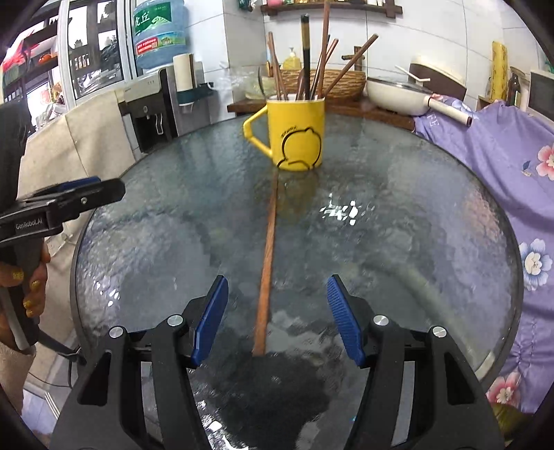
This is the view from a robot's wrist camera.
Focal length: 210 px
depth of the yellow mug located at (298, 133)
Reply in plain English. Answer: The depth of the yellow mug located at (298, 133) is 10.7 in.
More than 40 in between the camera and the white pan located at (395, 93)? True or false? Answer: false
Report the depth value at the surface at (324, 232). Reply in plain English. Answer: In camera coordinates, the surface at (324, 232) has a depth of 8.3 in.
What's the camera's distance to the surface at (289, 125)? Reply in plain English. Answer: The camera is separated from the surface at (289, 125) by 10.4 in.
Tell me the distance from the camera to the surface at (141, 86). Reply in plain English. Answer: The photo places the surface at (141, 86) at a depth of 26.0 in.
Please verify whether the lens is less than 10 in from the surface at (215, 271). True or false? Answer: true
